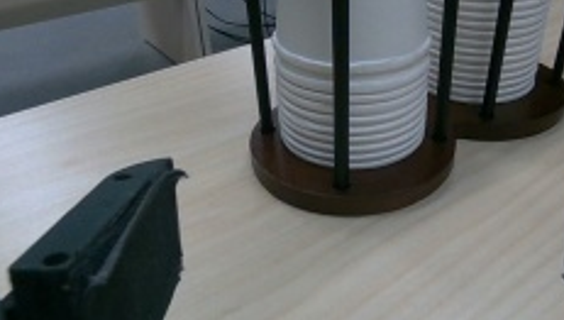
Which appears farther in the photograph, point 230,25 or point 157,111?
point 230,25

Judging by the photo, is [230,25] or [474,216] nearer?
[474,216]

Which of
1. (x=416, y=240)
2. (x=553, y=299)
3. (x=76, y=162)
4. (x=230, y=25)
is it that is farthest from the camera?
(x=230, y=25)

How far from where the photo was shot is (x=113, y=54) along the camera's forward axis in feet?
6.95

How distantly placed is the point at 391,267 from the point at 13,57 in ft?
7.48

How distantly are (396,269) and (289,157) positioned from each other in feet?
0.26

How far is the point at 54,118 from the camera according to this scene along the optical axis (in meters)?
0.34

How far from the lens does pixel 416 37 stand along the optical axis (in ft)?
0.74

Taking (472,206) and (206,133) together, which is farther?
(206,133)

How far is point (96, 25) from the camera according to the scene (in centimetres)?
237.5

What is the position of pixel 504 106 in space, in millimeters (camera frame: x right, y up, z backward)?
(126, 31, -289)

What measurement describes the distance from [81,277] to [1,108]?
6.447 feet

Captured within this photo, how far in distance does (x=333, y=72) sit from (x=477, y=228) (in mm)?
94

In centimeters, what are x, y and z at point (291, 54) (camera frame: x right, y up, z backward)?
(0.5, 4.6, -23.4)

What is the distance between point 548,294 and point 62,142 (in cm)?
26.3

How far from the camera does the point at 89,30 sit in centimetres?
234.7

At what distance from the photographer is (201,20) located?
1740 millimetres

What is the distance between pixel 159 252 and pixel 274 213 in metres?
0.16

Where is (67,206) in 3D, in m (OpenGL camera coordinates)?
(-0.102, -0.022, -0.264)

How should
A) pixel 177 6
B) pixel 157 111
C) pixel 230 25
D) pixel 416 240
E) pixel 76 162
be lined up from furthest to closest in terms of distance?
pixel 230 25 > pixel 177 6 > pixel 157 111 > pixel 76 162 > pixel 416 240

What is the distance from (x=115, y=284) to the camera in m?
0.07

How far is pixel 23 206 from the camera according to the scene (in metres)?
0.27

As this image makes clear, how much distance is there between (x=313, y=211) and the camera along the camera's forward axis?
0.24 meters
